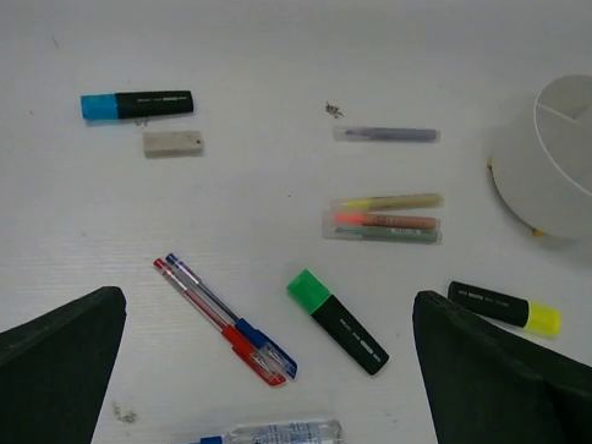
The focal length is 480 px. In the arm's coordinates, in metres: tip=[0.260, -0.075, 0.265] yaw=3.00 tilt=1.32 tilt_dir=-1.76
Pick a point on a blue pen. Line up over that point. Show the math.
Blue pen: at (257, 336)
Where the gripper would land: (220, 397)
Offset right in the picture ≈ 0.026 m
Offset up in the picture ≈ 0.048 m
Picture right, in the arm's axes = (cos(yaw), sin(yaw)) = (cos(3.00), sin(3.00)) = (-0.990, 0.141)
Picture up, in the arm's axes = (-sin(yaw), cos(yaw)) = (-0.141, -0.990)
Move = offset right × picture right + offset up × picture up = 0.026 × (-0.990, 0.141) + 0.048 × (-0.141, -0.990) = (-0.033, -0.044) m
Target = tip + move = (0.260, -0.075) + (-0.033, -0.044) = (0.227, -0.119) m
Distance to move = √((-0.033)² + (-0.044)²) = 0.055 m
Lined up before moving (within 0.02 m)? 0.055 ≥ 0.02, so no
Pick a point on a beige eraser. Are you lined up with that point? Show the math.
Beige eraser: at (159, 143)
Where the gripper would land: (220, 397)
Offset right in the picture ≈ -0.071 m
Offset up in the picture ≈ 0.225 m
Picture right, in the arm's axes = (cos(yaw), sin(yaw)) = (cos(3.00), sin(3.00)) = (-0.990, 0.141)
Picture up, in the arm's axes = (-sin(yaw), cos(yaw)) = (-0.141, -0.990)
Move = offset right × picture right + offset up × picture up = -0.071 × (-0.990, 0.141) + 0.225 × (-0.141, -0.990) = (0.039, -0.233) m
Target = tip + move = (0.260, -0.075) + (0.039, -0.233) = (0.299, -0.308) m
Distance to move = √(0.039² + (-0.233)²) = 0.236 m
Lined up (within 0.02 m)? 0.236 ≥ 0.02, so no
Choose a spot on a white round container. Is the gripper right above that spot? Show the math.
White round container: at (586, 159)
Where the gripper would land: (220, 397)
Offset right in the picture ≈ 0.313 m
Offset up in the picture ≈ 0.204 m
Picture right, in the arm's axes = (cos(yaw), sin(yaw)) = (cos(3.00), sin(3.00)) = (-0.990, 0.141)
Picture up, in the arm's axes = (-sin(yaw), cos(yaw)) = (-0.141, -0.990)
Move = offset right × picture right + offset up × picture up = 0.313 × (-0.990, 0.141) + 0.204 × (-0.141, -0.990) = (-0.339, -0.158) m
Target = tip + move = (0.260, -0.075) + (-0.339, -0.158) = (-0.079, -0.233) m
Distance to move = √((-0.339)² + (-0.158)²) = 0.374 m
Lined up (within 0.02 m)? 0.374 ≥ 0.02, so no
